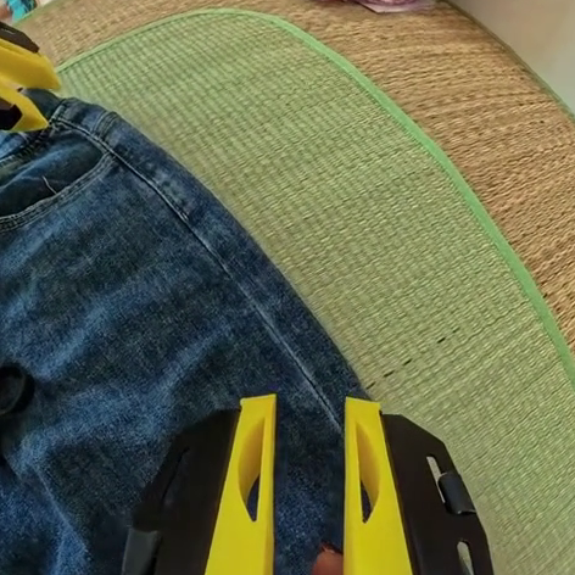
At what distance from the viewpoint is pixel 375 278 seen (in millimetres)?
233

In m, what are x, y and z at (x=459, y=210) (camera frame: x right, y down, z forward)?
(0.134, -0.070, 0.260)

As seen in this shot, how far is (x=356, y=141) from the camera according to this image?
0.905 feet

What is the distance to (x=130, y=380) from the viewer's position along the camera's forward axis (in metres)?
0.19

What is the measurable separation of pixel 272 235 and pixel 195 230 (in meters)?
0.05

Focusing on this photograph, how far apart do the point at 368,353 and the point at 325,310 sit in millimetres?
39

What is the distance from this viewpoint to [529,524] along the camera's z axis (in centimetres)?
17.4

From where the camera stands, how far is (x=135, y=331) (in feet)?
0.67

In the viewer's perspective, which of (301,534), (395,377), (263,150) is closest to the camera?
(301,534)

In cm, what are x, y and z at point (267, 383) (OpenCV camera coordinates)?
(-1.2, 5.6, 19.8)

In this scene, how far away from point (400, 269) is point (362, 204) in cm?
5.6

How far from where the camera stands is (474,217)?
25.9 centimetres

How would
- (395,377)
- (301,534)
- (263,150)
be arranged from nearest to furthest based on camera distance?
(301,534), (395,377), (263,150)

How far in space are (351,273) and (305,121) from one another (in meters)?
0.14

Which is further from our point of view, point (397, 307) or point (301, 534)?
point (397, 307)

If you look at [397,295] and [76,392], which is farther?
[397,295]

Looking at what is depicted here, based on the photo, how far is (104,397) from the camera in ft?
0.61

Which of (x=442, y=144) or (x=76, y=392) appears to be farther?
(x=442, y=144)

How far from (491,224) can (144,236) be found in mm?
261

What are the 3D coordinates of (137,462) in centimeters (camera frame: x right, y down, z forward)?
(-8.7, 9.1, 16.4)

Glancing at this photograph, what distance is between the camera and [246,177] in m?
0.26

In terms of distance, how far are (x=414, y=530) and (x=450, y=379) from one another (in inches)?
6.78

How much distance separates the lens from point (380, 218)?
25.0 cm
